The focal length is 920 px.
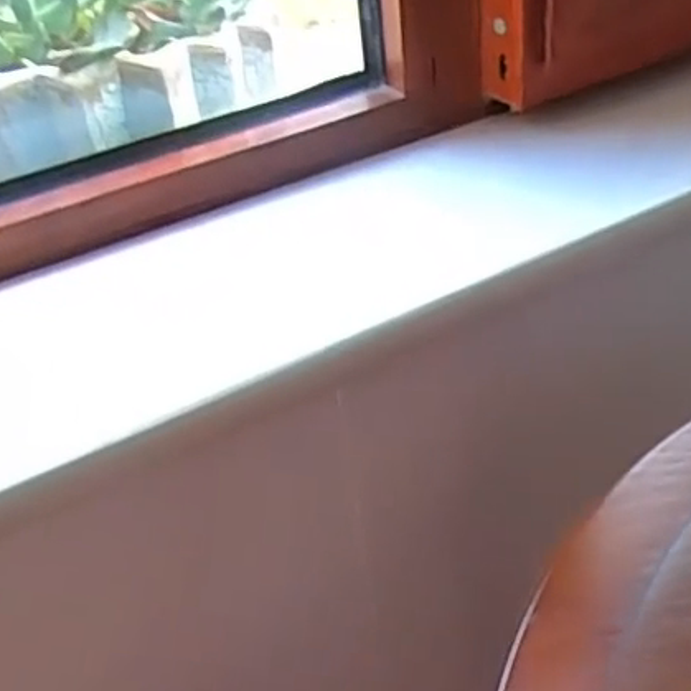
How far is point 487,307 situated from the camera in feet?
1.58

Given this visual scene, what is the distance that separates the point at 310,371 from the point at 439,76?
0.23 m

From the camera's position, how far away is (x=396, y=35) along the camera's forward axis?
1.794 feet

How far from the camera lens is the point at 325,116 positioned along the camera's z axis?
57.5cm

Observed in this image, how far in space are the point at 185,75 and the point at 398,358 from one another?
21.4cm

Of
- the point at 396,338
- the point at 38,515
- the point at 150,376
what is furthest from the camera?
the point at 150,376

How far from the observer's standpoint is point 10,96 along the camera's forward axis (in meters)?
0.52

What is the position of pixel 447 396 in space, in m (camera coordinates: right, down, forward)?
(0.059, 0.029, 0.527)

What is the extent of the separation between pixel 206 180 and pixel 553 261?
214mm

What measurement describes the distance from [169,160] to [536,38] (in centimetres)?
22.4

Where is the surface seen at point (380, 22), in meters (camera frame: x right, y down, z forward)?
(0.021, -0.193, 0.552)

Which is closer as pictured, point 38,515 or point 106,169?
point 38,515

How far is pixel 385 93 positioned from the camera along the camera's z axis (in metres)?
0.57

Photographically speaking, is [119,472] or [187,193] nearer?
[119,472]

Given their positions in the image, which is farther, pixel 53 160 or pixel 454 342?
pixel 53 160

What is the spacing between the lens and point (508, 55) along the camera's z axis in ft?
1.78

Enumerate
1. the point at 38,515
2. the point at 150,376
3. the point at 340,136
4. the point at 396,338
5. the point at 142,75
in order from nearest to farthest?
the point at 38,515 → the point at 396,338 → the point at 142,75 → the point at 340,136 → the point at 150,376

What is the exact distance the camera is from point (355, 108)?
575 mm

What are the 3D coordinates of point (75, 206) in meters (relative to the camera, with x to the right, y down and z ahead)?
(-0.141, -0.073, 0.495)

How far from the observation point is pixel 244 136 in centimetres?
56.8

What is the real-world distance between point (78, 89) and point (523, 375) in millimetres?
304

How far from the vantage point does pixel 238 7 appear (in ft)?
1.86

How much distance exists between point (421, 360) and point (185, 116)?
205mm
